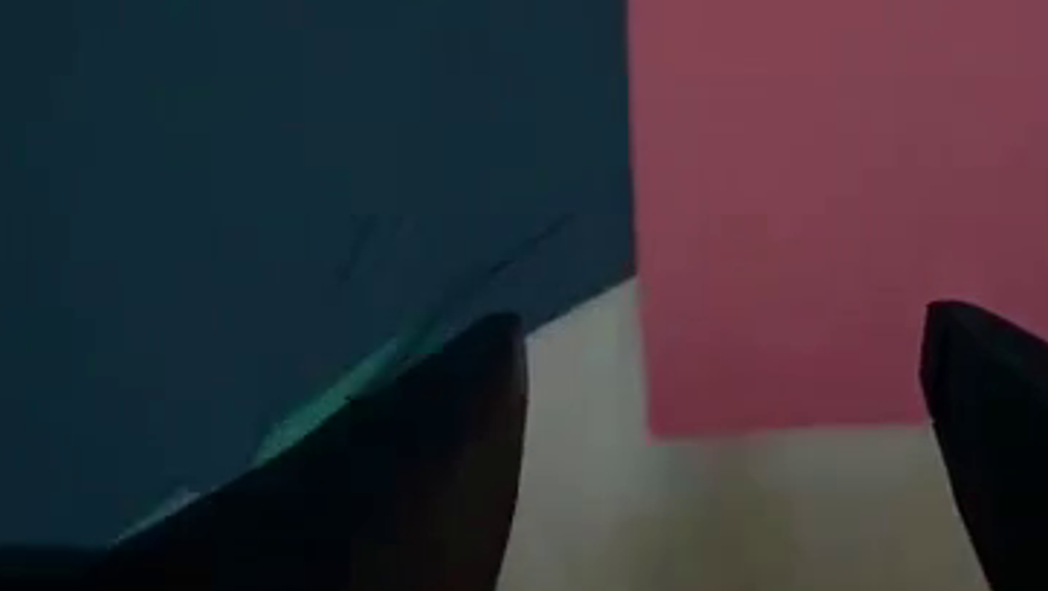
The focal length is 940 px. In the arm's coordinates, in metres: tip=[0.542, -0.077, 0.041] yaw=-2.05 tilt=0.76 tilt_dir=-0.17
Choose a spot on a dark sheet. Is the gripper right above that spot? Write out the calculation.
Dark sheet: pixel (169, 73)
Where the gripper would land: (763, 383)
Offset right in the picture ≈ -0.119 m
Offset up in the picture ≈ 0.068 m
Picture right, in the arm's axes = (cos(yaw), sin(yaw)) = (cos(-2.05), sin(-2.05)) = (-0.461, -0.887)
Picture up, in the arm's axes = (-sin(yaw), cos(yaw)) = (0.887, -0.461)
Move = offset right × picture right + offset up × picture up = -0.119 × (-0.461, -0.887) + 0.068 × (0.887, -0.461) = (0.115, 0.074) m
New position = tip + move = (0.542, -0.077) + (0.115, 0.074) = (0.657, -0.003) m
Distance to move = √(0.115² + 0.074²) = 0.137 m
Lined up (within 0.02 m)? 0.137 ≥ 0.02, so no
